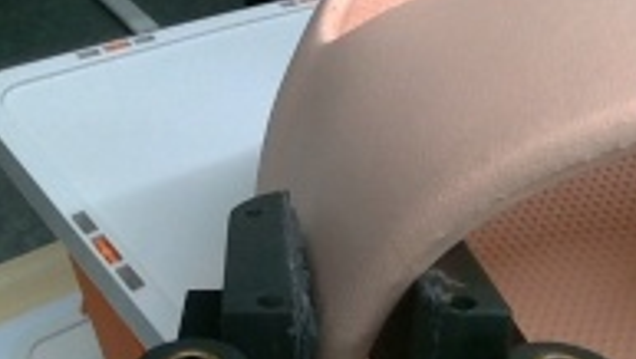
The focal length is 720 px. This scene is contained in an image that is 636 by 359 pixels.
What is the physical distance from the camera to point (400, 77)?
97 millimetres

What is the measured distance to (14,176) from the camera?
23.6cm

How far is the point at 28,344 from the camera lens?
0.36m

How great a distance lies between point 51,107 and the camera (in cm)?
25.6

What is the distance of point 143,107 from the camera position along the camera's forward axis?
0.27m

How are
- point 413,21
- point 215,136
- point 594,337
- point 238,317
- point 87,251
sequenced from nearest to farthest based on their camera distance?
1. point 238,317
2. point 413,21
3. point 594,337
4. point 87,251
5. point 215,136

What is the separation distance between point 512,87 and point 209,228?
153mm

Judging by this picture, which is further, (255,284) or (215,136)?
(215,136)

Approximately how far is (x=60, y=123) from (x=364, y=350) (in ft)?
0.64

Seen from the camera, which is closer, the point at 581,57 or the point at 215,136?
the point at 581,57

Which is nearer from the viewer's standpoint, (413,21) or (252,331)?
(252,331)

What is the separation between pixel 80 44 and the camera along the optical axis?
1.82 meters

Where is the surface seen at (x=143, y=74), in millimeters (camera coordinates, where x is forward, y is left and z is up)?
(283, 70, 42)

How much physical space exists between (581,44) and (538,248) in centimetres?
11.4

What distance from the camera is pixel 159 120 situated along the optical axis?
0.26m

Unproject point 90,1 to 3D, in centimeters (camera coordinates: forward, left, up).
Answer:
(200.2, 64.8, 50.6)

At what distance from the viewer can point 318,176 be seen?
4.09 inches

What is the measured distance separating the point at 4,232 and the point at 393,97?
4.432 feet

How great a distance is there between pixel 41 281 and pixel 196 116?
21.3 centimetres

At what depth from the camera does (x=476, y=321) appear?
0.07 meters

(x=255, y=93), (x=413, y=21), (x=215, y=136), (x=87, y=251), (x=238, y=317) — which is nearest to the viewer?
(x=238, y=317)

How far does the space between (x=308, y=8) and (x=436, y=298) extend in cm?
29.1

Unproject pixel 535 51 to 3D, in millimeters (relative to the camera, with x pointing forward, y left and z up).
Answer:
(88, -26, 15)
